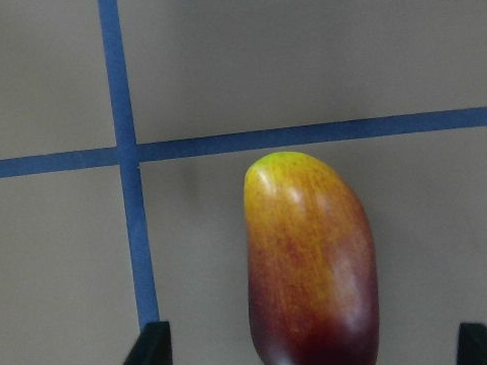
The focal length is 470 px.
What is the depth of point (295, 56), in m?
0.245
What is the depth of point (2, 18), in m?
0.244
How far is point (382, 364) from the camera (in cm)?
26.0
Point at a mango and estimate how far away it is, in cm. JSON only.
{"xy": [311, 278], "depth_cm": 20.4}
